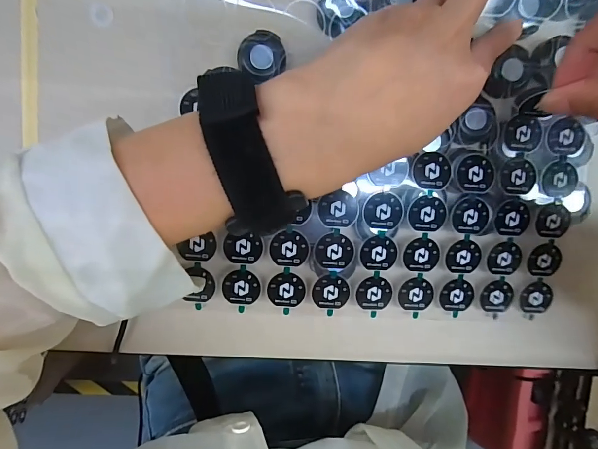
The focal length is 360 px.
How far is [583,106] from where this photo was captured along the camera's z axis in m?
0.18

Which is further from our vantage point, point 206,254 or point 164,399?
point 164,399

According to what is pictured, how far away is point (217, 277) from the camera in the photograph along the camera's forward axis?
0.23 m

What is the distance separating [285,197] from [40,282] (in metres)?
0.10

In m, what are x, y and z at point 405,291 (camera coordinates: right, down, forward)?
(0.072, 0.045, 0.241)

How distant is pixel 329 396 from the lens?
0.31 meters

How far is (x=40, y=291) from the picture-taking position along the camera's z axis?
13.3 centimetres

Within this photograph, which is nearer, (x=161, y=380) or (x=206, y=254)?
(x=206, y=254)

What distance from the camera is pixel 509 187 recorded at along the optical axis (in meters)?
0.23

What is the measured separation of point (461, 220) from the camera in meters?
0.23

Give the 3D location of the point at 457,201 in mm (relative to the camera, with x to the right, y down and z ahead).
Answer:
(102, -15, 232)

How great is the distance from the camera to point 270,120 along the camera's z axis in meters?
0.13

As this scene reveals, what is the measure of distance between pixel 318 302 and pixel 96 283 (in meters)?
0.14

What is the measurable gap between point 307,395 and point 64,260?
0.801 feet

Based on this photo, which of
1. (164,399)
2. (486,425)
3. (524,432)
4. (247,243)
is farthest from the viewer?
(486,425)

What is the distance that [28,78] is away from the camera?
0.704 ft

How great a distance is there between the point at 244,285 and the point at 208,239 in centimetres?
3.8

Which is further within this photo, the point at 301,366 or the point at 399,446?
the point at 301,366

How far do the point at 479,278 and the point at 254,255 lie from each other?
0.15 meters

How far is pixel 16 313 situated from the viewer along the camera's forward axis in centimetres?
14.4

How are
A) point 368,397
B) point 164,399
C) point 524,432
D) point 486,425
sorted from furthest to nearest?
point 486,425
point 524,432
point 164,399
point 368,397

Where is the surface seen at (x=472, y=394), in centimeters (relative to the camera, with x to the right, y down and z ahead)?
(31.4, 30.8, 65.0)

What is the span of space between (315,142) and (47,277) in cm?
11.3
